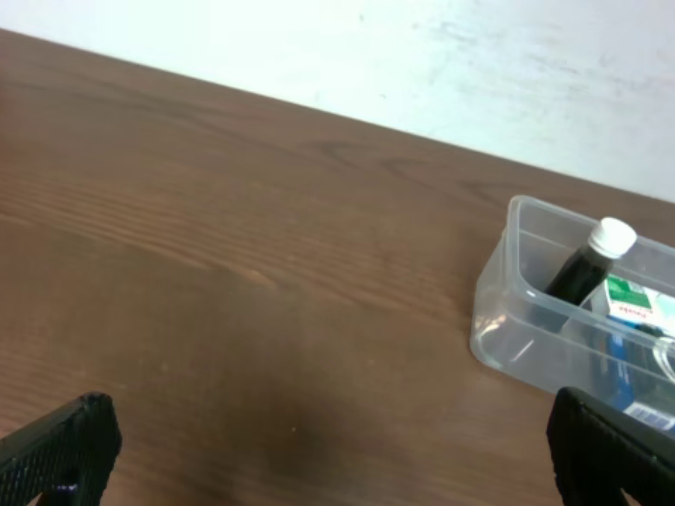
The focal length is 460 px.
How much approach distance remains between the fingertips and the barcode at 646,409?
=> To be level with the barcode at 646,409, the gripper must still advance 193 mm.
Give the distance from the end effector fingertips to the white cap.
=> The distance from the fingertips to the white cap is 354 mm.
Relative to the gripper, how far over to the left or right is the barcode at 646,409?
=> The left/right displacement of the barcode at 646,409 relative to the tool tip is 254 mm to the right.
